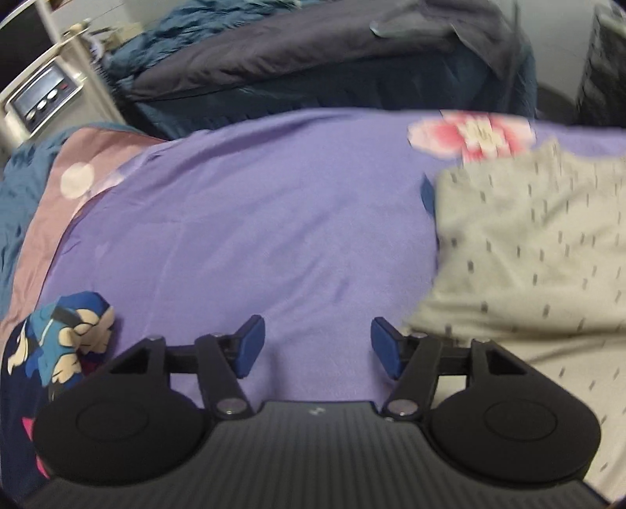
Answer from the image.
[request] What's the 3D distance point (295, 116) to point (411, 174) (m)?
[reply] about 0.174 metres
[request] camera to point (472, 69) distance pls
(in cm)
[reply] about 49.7 centimetres
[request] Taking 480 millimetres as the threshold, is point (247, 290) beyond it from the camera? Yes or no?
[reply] no
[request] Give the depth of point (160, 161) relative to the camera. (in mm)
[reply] about 336 millimetres
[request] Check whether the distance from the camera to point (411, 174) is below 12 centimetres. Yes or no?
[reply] no
